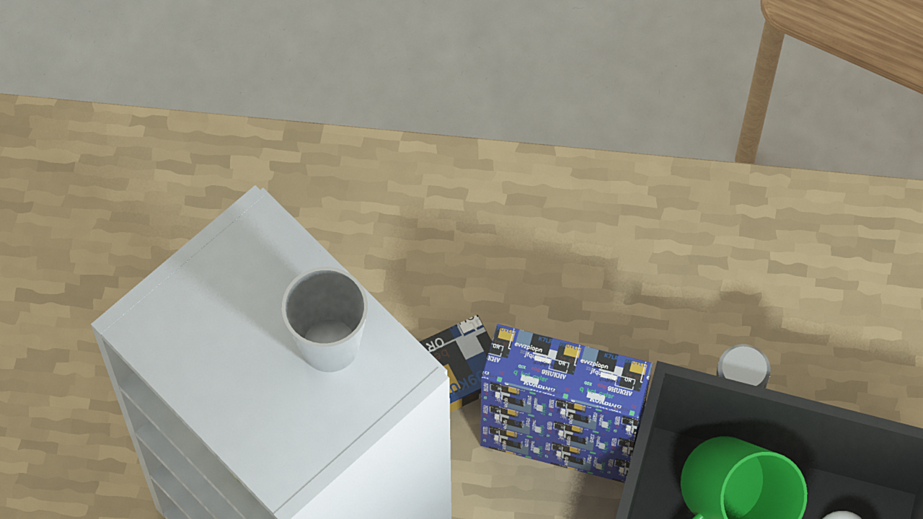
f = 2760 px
Input: closer one? point (195, 267) / point (708, 428)
Output: Point (195, 267)
Input: i need the depth for the box seen at (562, 402)
Give it in meters.
Output: 2.69 metres
Input: Camera distance of the cup seen at (326, 316)? Give it in meters.
Output: 2.35 metres
Input: Depth-wise, point (506, 359) or point (350, 72): which comes first?
Output: Point (506, 359)
Input: Camera distance of point (762, 384)? Give it in meters.
Output: 2.76 metres
Input: How far is point (476, 365) from where the picture was taken? Give it in meters.
Output: 2.88 metres
Input: Estimate the camera's range to point (888, 446). Give it in meters.
Output: 2.75 metres
